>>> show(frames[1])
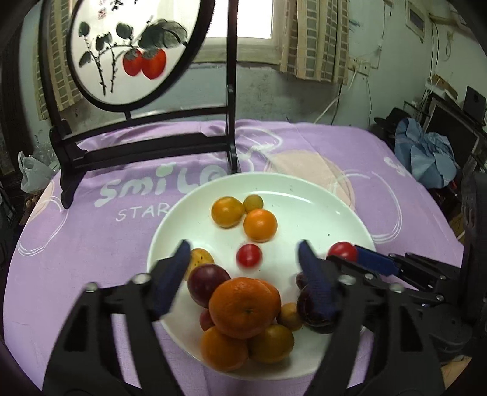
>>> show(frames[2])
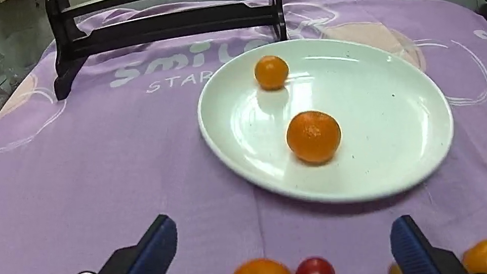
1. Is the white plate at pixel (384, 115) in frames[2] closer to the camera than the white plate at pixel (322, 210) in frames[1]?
No
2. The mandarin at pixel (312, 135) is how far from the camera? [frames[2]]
0.253 m
